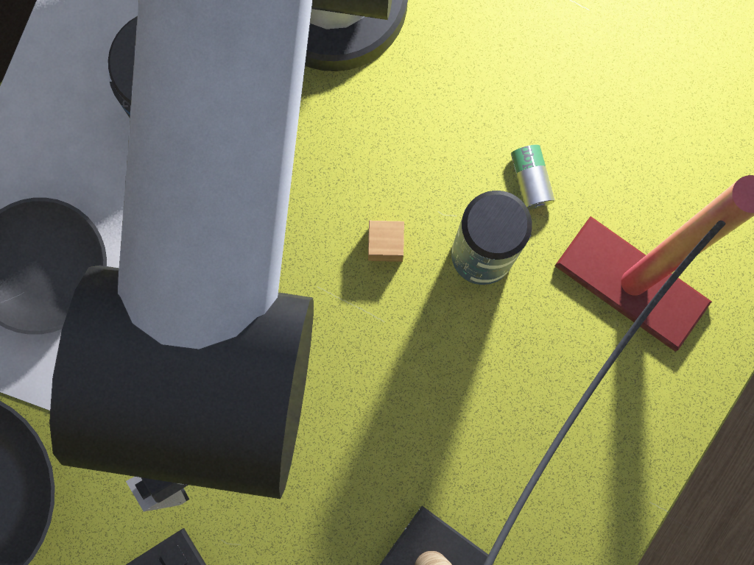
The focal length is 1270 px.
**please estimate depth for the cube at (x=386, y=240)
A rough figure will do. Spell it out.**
One hundred six centimetres

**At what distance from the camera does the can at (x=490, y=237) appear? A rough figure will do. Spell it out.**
Ninety-five centimetres

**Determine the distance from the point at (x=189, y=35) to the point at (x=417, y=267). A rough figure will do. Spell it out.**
Fifty-seven centimetres

